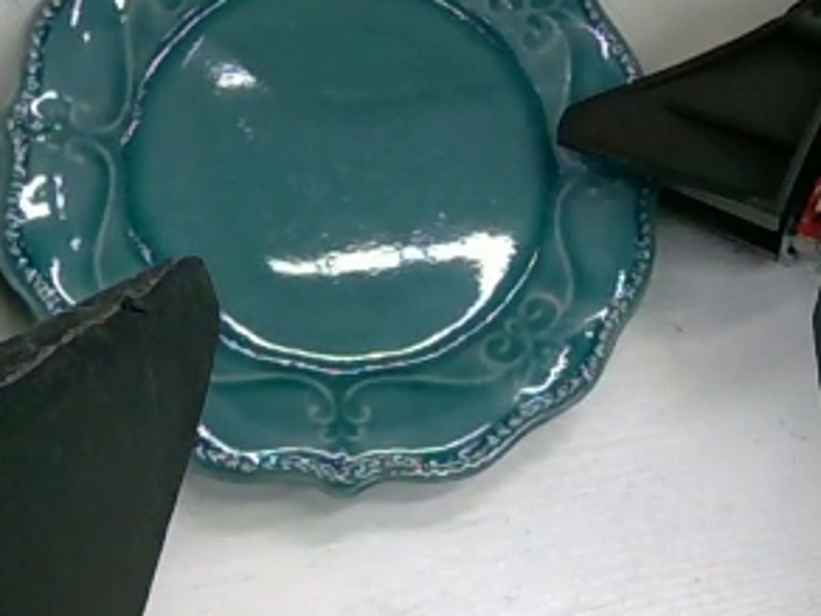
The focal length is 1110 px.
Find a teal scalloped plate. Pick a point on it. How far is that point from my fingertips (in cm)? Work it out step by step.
Where the fingertips would meet: pixel (509, 290), depth ≈ 14.9 cm
Teal scalloped plate: pixel (333, 156), depth ≈ 35.5 cm
Forward = object depth - fingertip depth = 35.5 - 14.9 = 20.6 cm
Right of the fingertips ≈ -6.4 cm
Down from the fingertips ≈ -2.0 cm
Straight-line distance = √(forward² + right² + down²) = √(20.6² + (-6.4)² + (-2.0)²) = 21.7 cm
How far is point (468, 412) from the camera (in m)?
0.330
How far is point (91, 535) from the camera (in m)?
0.113
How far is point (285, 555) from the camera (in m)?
0.320
